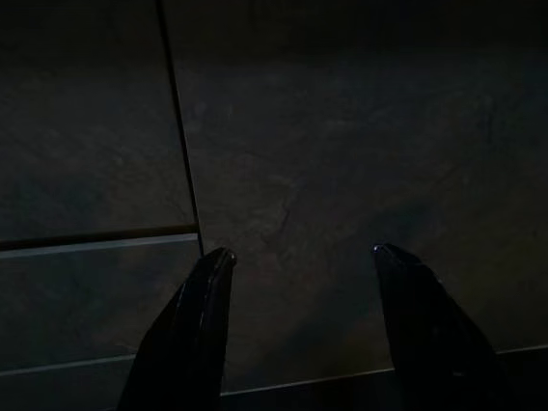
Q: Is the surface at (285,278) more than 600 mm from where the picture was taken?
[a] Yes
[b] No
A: [b]
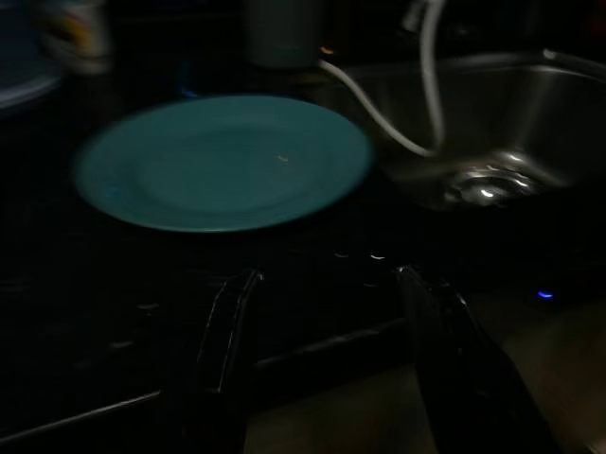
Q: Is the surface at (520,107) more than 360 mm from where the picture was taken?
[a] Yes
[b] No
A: [a]
